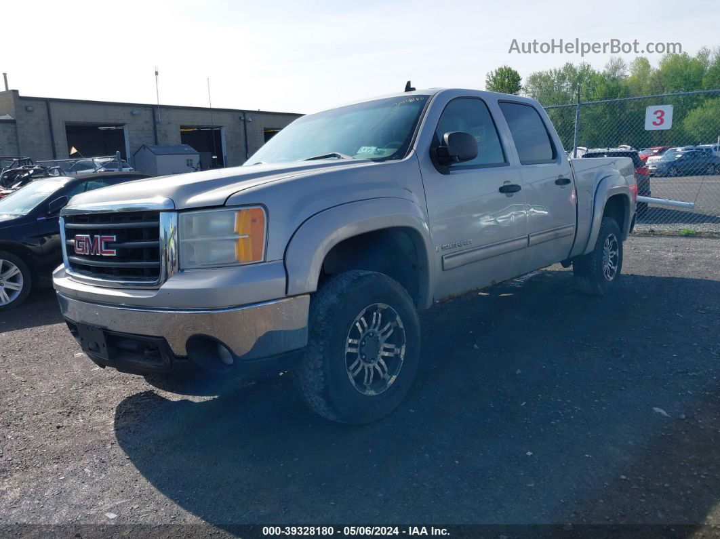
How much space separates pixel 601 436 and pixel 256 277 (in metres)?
2.08

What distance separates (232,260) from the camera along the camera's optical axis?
9.78 feet

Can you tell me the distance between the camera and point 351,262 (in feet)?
12.8

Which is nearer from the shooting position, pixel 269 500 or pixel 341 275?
pixel 269 500

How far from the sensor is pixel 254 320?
115 inches

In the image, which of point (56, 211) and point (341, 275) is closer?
point (341, 275)

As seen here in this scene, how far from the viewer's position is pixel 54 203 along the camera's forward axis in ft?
24.3

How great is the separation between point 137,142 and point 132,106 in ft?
6.70

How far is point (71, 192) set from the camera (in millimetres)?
7660

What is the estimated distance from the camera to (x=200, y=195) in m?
3.08

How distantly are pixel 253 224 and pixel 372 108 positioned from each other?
77.9 inches

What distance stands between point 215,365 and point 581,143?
3308cm

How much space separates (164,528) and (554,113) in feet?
74.7

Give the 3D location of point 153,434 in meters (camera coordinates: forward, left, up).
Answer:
(3.61, 1.23, -0.99)

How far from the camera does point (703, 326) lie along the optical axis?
5.27 metres

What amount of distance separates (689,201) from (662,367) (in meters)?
14.4

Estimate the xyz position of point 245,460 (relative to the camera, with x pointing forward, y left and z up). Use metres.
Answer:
(3.23, 0.61, -1.02)

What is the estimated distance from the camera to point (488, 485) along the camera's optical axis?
2.89m

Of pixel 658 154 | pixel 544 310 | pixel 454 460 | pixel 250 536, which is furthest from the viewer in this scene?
pixel 658 154

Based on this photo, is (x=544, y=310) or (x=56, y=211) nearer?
(x=544, y=310)

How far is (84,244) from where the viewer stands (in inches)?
140

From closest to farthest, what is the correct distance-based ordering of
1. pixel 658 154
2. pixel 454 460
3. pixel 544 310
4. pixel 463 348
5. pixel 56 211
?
pixel 454 460, pixel 463 348, pixel 544 310, pixel 56 211, pixel 658 154

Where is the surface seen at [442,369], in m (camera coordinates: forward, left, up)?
(4.45, -0.61, -0.74)
